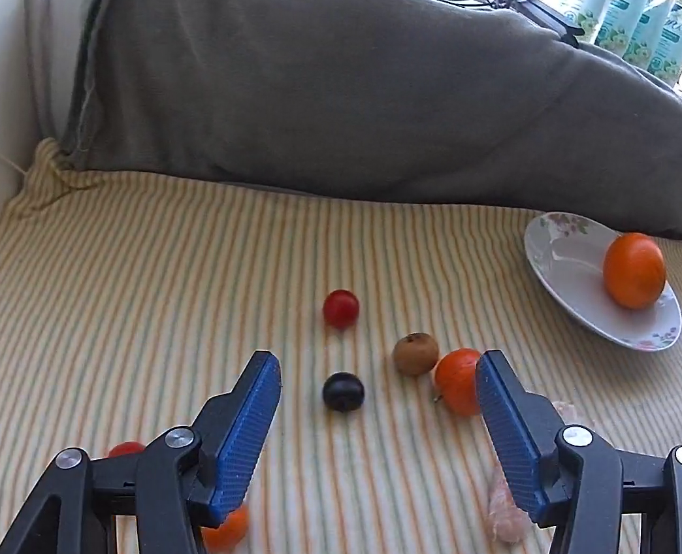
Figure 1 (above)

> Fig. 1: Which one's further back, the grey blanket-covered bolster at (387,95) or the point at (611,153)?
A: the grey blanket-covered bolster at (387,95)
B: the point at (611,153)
B
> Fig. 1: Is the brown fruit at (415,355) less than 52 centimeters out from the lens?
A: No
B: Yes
B
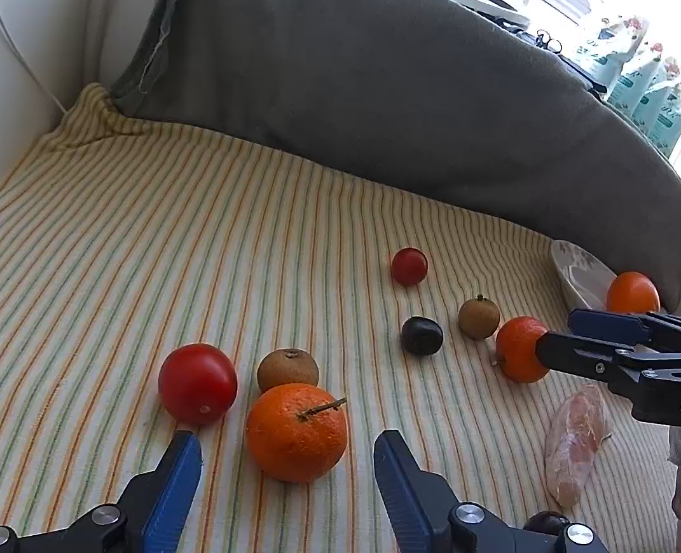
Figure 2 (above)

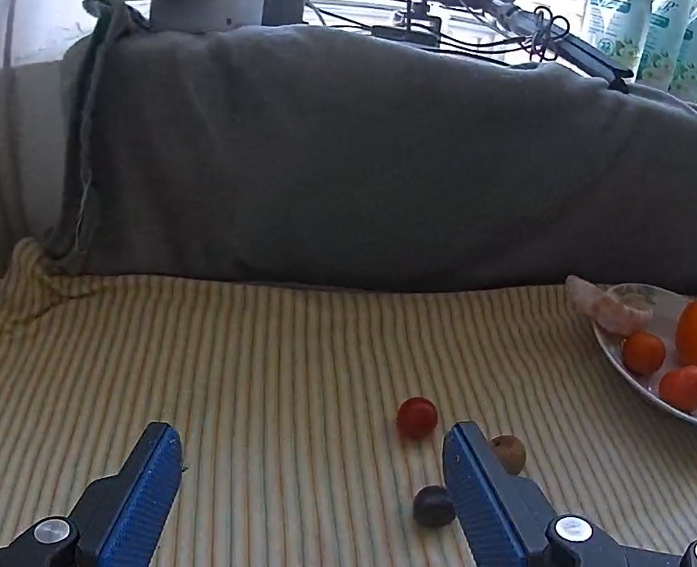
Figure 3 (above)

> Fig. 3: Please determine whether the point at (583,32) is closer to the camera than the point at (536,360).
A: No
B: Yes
A
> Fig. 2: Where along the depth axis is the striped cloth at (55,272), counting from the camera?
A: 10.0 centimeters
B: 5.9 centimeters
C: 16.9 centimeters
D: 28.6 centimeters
C
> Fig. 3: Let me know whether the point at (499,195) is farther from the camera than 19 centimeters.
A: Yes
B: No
A
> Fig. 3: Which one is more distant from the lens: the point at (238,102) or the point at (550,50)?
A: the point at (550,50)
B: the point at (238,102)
A
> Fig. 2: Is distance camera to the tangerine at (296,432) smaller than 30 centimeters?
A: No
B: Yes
B
